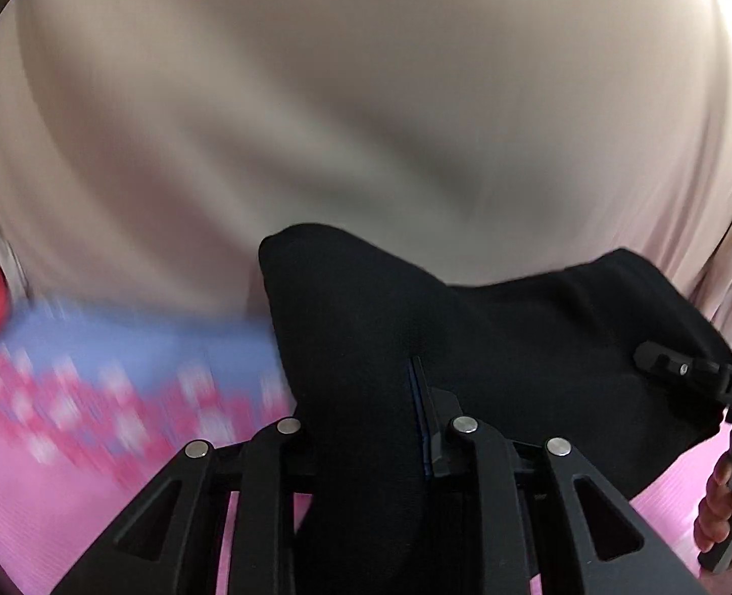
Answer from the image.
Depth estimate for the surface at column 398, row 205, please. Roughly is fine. approx. 0.21 metres
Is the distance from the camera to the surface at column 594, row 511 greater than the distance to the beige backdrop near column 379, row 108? no
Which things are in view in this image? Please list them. The image shows a black fabric item, dark gripper parts, a beige cloth, a pink and blue patterned surface, and part of a hand.
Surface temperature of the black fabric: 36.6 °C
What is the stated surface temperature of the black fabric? The stated surface temperature of the black fabric is 36.6 °C.
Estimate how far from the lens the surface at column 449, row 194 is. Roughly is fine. approx. 0.21 metres
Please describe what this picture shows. A dark gripper holds up a piece of black fabric above a pink and blue patterned surface, with a draped beige cloth behind it and part of a hand visible at the right edge.
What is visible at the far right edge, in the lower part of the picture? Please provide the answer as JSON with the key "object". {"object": "part of a hand gripping a dark handle"}
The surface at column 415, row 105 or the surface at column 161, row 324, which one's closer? the surface at column 415, row 105
